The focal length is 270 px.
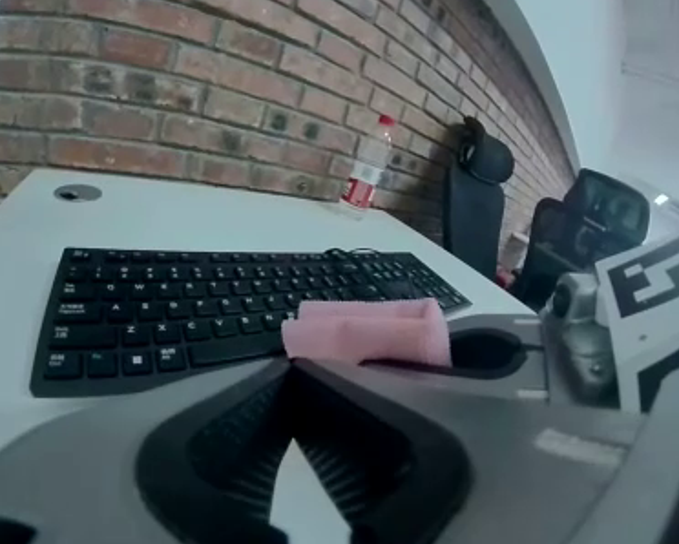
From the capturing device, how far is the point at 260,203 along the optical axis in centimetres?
47.9

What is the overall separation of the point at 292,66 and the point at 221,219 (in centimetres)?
32.5

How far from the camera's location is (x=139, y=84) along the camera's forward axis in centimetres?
29.1

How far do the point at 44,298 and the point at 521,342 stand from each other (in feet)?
1.048

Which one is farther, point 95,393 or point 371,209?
point 371,209

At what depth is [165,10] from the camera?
0.803ft

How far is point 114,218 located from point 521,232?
7.487 ft

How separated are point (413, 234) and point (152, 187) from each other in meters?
0.576

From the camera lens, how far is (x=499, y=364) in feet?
0.515

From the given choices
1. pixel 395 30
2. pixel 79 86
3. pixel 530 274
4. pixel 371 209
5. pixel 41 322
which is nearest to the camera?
pixel 41 322

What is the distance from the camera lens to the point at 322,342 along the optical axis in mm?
164

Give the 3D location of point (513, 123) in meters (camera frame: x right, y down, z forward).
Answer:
(0.790, -0.611, 1.036)

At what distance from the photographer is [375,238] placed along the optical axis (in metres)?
0.542

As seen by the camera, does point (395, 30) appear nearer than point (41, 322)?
No

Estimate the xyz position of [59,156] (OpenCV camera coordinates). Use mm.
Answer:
(-433, -169, 270)

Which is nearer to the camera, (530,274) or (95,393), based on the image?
(95,393)

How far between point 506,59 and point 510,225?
1060 millimetres

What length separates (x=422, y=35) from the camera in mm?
538

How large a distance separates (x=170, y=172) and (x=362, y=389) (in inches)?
19.02

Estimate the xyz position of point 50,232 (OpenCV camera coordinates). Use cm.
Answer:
(-29.0, -2.9, 18.6)

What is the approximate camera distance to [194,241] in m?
0.289

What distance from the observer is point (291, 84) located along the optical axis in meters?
0.439

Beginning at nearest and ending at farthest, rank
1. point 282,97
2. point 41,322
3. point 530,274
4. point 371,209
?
point 41,322 → point 282,97 → point 371,209 → point 530,274
